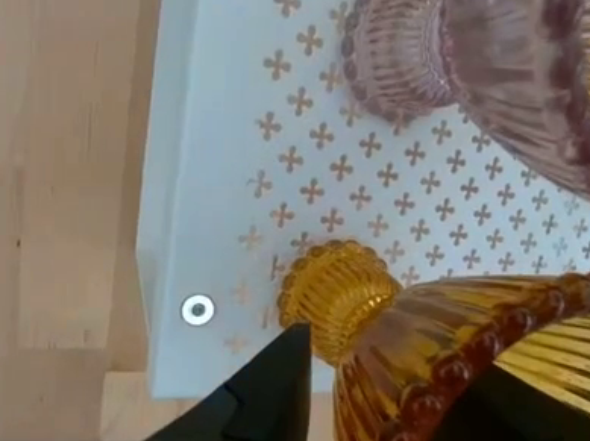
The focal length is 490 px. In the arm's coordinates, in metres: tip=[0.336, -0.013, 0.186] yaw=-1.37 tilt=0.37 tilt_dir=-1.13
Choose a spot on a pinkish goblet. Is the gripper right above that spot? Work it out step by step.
Pinkish goblet: at (564, 84)
Spot straight below the gripper: (218, 209)
Error right in the image ≈ 0.003 m
Error up in the image ≈ 0.051 m
Image right, in the arm's axes = (cos(yaw), sin(yaw)) = (cos(-1.37), sin(-1.37)) = (0.199, -0.980)
Image up, in the arm's axes = (-sin(yaw), cos(yaw)) = (0.980, 0.199)
Move = error right × image right + error up × image up = 0.003 × (0.199, -0.980) + 0.051 × (0.980, 0.199) = (0.051, 0.007) m
New position = tip + move = (0.336, -0.013) + (0.051, 0.007) = (0.387, -0.006) m
Distance to move = √(0.051² + 0.007²) = 0.051 m
Lined up (within 0.02 m)? 0.051 ≥ 0.02, so no
